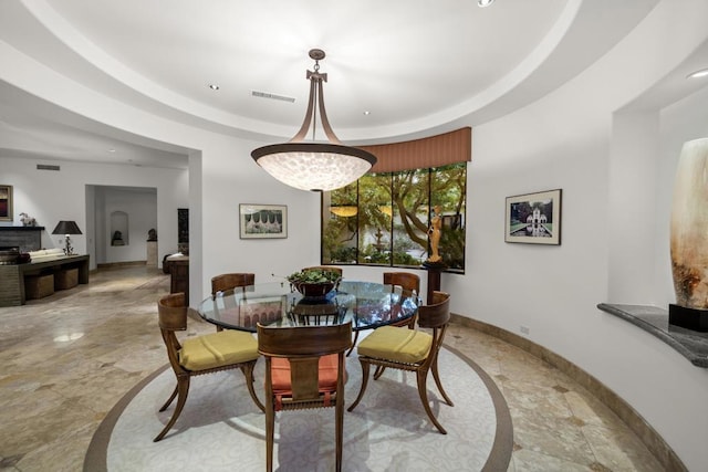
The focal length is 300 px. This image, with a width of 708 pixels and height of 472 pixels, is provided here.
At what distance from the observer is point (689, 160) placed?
1.71m

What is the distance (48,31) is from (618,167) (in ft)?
15.2

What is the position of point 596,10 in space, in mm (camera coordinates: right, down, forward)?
(1603, -1490, 1992)

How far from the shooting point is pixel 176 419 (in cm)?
214

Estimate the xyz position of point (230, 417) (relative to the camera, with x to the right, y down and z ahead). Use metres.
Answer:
(-0.95, 1.40, 2.33)

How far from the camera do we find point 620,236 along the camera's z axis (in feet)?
8.18

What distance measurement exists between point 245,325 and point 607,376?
114 inches

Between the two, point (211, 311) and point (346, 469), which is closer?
point (346, 469)

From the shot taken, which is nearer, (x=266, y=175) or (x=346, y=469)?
(x=346, y=469)

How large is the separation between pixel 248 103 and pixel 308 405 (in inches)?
146

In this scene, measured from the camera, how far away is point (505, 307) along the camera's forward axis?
12.6 ft

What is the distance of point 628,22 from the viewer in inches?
83.3

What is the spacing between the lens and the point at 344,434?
212 centimetres

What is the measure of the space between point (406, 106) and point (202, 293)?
408 centimetres

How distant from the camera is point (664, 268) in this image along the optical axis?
2359 millimetres

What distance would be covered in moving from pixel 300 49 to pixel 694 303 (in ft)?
11.1

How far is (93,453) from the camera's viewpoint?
1940 millimetres

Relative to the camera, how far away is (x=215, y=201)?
4.71 m

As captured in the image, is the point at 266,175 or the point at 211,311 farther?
the point at 266,175

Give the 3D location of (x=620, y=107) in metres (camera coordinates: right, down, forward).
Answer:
(2.09, -1.01, 2.37)

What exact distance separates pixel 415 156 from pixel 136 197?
35.4ft

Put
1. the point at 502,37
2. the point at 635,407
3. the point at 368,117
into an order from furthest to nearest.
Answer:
the point at 368,117 > the point at 502,37 > the point at 635,407

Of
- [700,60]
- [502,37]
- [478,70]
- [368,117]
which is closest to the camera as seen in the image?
[700,60]
